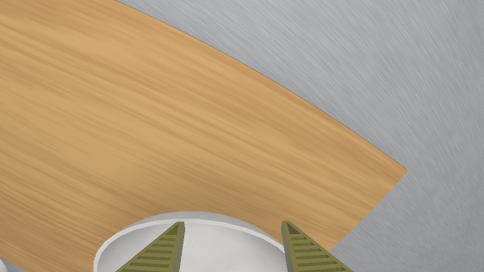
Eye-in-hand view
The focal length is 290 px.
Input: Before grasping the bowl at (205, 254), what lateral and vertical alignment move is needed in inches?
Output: 1 to the left / 3 down
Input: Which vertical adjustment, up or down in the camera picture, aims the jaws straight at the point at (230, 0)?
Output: up
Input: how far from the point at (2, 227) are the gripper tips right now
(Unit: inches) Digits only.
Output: 9
